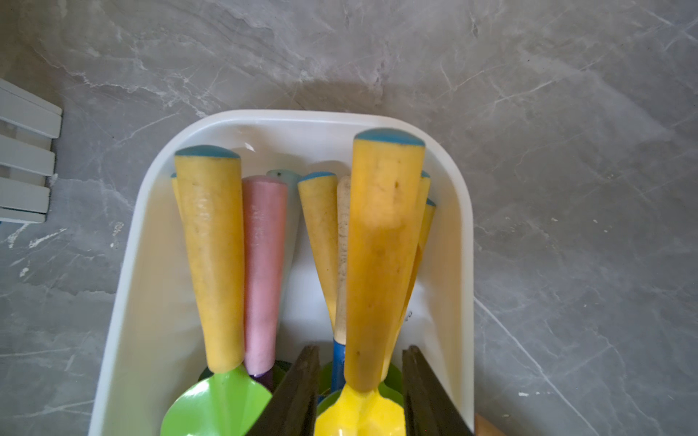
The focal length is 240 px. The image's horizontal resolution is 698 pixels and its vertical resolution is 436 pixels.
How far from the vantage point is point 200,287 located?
116mm

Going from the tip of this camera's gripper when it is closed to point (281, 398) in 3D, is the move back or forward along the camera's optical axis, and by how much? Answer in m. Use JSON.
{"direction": "back", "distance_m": 0.027}

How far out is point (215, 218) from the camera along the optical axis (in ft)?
0.35

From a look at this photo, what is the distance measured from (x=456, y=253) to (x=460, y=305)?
22mm

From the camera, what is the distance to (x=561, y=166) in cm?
18.6

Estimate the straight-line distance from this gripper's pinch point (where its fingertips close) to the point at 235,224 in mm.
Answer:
76

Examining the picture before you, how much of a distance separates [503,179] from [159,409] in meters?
0.26

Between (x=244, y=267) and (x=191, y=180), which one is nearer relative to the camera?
(x=191, y=180)

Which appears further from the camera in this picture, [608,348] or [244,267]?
[608,348]

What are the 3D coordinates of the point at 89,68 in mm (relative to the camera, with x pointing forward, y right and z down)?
(209, -226, -120)

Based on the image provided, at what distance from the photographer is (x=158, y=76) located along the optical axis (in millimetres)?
206

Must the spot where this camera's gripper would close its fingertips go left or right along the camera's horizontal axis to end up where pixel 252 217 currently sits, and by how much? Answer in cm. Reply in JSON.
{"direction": "left", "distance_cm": 5.1}

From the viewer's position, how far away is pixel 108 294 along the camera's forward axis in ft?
0.59

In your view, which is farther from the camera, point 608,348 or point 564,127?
point 564,127

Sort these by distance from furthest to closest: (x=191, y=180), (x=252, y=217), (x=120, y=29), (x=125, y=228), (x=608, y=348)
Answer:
(x=120, y=29), (x=125, y=228), (x=608, y=348), (x=252, y=217), (x=191, y=180)

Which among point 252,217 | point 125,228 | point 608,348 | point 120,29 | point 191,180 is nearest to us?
point 191,180

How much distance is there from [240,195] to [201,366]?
12.1 centimetres

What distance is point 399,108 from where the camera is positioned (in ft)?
0.64

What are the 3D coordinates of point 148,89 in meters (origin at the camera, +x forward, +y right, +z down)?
(0.205, -0.172, -0.102)

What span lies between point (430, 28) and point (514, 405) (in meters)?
0.27

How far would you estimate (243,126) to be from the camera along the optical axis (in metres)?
0.13

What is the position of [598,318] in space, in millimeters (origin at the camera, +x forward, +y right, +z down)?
(169, 170, 64)

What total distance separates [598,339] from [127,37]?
0.43m

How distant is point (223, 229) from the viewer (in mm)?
111

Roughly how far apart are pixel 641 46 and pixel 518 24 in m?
0.10

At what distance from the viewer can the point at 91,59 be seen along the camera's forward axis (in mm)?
211

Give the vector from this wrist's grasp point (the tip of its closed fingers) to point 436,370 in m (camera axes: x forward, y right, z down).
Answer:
(0.039, 0.045, 0.026)
